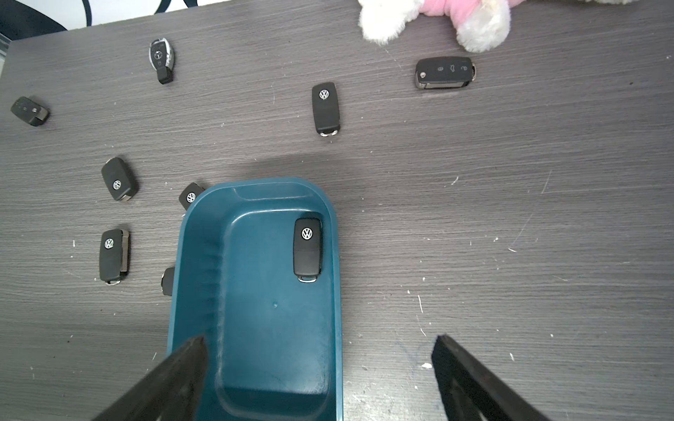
<question>In the wrist camera image, what side-to-side and up-down translation aligns the tool tip with the car key @ column 441, row 72 in inches? Digits only. Count right and up as positive.</question>
<answer>[+5.4, +4.0]</answer>
<question>Please estimate how far the car key @ column 441, row 72 lies ahead of the gripper tips along its pointing axis. (in inches) Digits only.</question>
<answer>10.6</answer>
